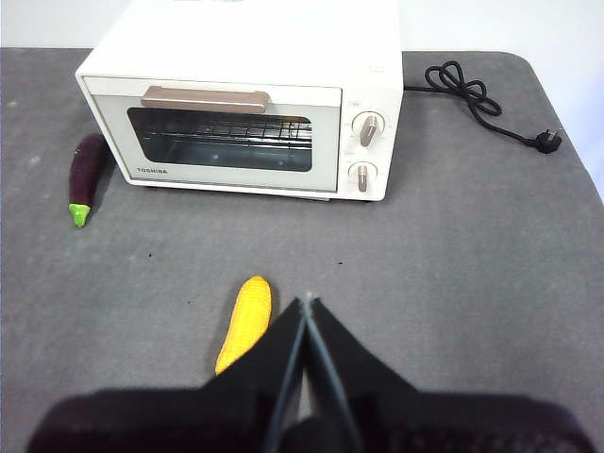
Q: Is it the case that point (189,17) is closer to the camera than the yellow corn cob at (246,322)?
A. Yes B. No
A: B.
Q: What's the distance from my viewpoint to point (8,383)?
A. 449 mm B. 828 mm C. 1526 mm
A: A.
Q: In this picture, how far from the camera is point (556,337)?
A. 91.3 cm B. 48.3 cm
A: B.
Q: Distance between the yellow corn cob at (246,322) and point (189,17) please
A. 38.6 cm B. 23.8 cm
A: A.
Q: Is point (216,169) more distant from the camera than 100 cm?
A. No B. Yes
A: A.
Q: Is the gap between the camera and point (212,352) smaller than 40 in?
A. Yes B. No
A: A.
